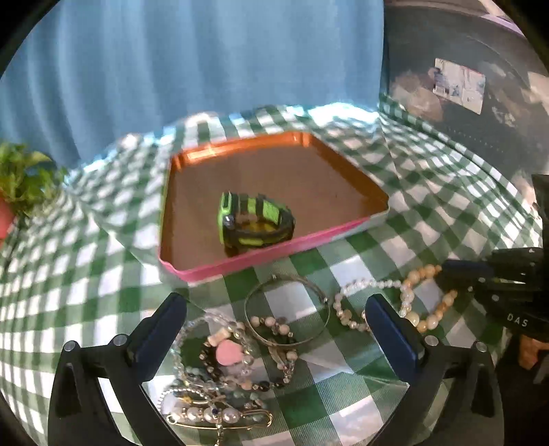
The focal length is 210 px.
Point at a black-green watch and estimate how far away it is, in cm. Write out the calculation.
Pixel: (233, 236)
Edge pixels: (218, 219), (294, 219)
Size in pixels = 294 - 218 = 76 px
True size: about 6.7 cm
Distance from the camera = focal length * true size / size in pixels = 210 * 6.7 / 76 = 18.5 cm
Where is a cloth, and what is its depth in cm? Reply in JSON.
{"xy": [105, 228], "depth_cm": 20.3}
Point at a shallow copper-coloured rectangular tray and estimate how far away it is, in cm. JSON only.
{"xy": [332, 200], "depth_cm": 24.4}
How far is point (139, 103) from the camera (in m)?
0.356
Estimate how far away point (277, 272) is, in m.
0.176
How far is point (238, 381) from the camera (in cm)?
11.3
